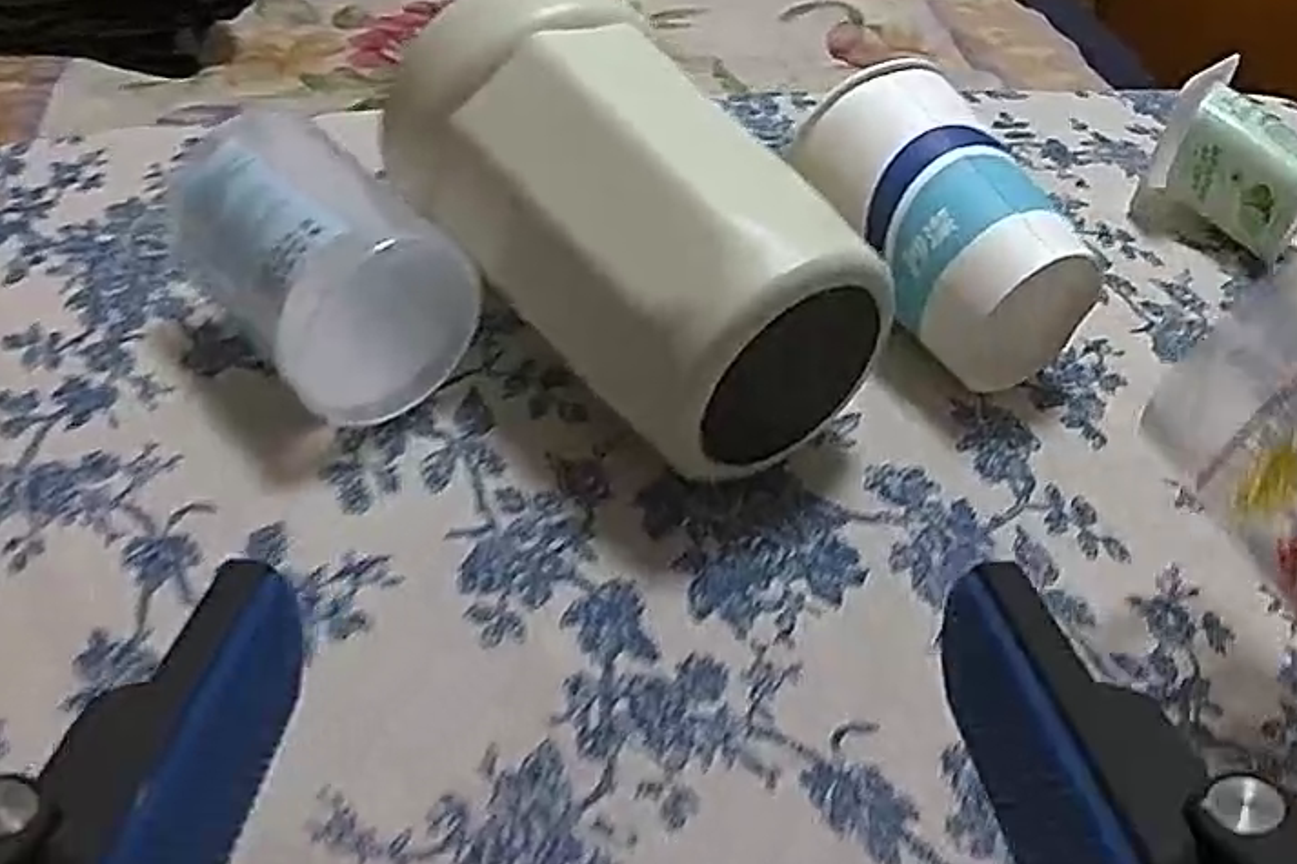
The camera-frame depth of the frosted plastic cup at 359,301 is 261 mm.
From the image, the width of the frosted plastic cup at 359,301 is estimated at 51 mm.
